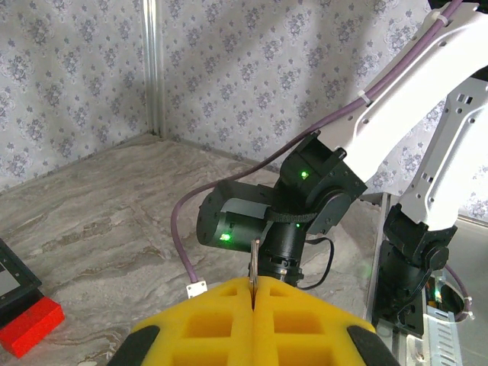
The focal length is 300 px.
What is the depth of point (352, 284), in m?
0.50
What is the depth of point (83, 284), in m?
0.44
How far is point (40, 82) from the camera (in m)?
0.64
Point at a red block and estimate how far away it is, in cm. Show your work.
Position in the image: (26, 331)
Opposite edges: (22, 314), (41, 339)
Size in the image = sqrt((41 - 22)**2 + (339 - 314)**2) = 31 px
Actual size ~ 3.9 cm
Depth = focal length * actual size / size in the image = 300 * 3.9 / 31 = 37.7 cm
